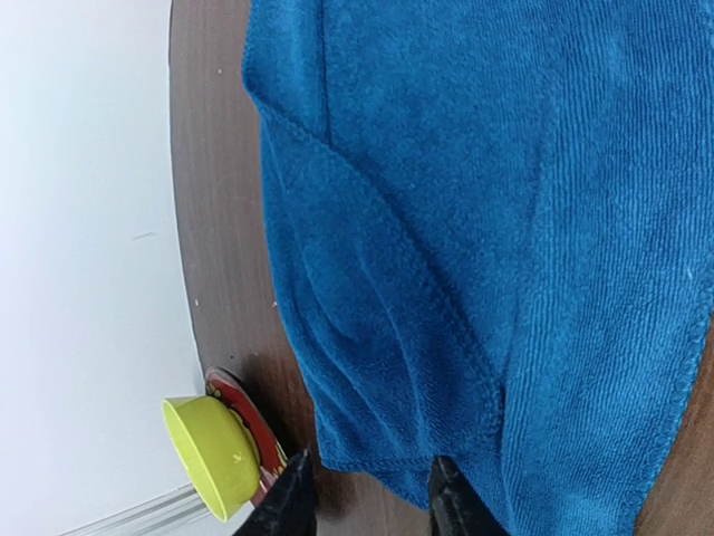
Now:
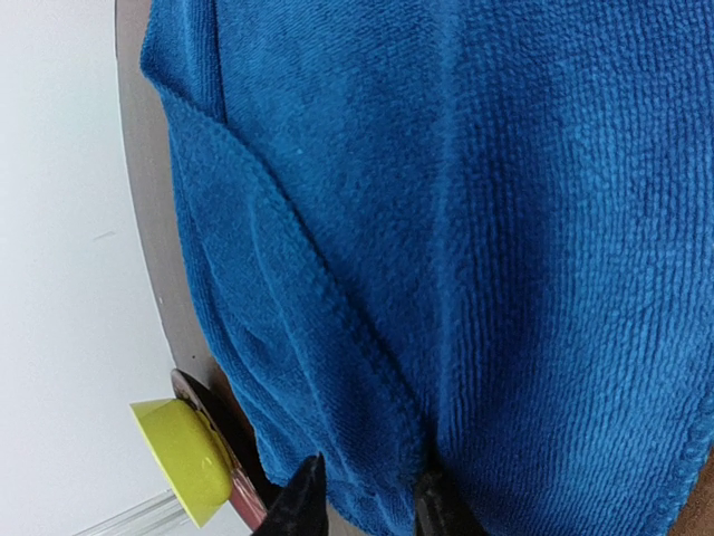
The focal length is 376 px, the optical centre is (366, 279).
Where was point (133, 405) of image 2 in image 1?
[167, 400]
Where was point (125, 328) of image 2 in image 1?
[155, 326]
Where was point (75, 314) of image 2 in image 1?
[107, 308]
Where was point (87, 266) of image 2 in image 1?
[124, 262]
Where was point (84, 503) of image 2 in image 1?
[93, 496]
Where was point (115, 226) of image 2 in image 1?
[155, 226]
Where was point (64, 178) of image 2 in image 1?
[109, 174]
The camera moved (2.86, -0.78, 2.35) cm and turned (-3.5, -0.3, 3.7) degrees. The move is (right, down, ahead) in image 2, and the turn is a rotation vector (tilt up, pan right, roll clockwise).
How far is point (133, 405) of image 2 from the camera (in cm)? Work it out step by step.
Match in image 1: (167, 400)
Lens distortion: too large to triangulate
Depth ≈ 23.3 cm
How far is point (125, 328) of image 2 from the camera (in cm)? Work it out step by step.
Match in image 1: (155, 326)
Lens distortion: too large to triangulate
Depth ≈ 31.5 cm
